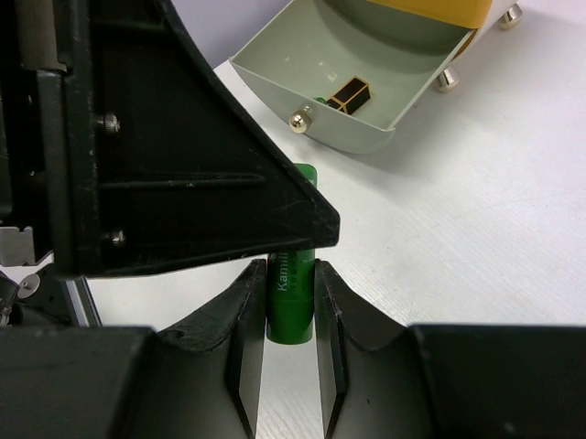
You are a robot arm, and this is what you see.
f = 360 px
Prompt: Compute the norm of the vector from the green tube seen at column 291, row 303 to the stowed gold-black tube seen at column 350, row 94. [centimetres] Number only.
Response: 31.3

Prompt: the camera and the sage drawer seen at column 412, row 55 less than 60 centimeters apart? Write 1 for yes and 0 for no.
Response: 1

Prompt: Ranking the green tube seen at column 291, row 303 and the stowed gold-black tube seen at column 350, row 94 by distance from the camera, which comes out farther?
Response: stowed gold-black tube

Prompt: Length of the straight line joining the point at column 450, row 271 and the sage drawer seen at column 412, row 55? [centimetres] Number only.
Response: 25.3

Prompt: What's the camera depth reading for the point at column 547, row 58? [centimetres] Number only.
Response: 39.3

Prompt: Is it the point at column 450, row 271 or the point at column 541, row 127 that's closer to the camera?
Response: point at column 450, row 271

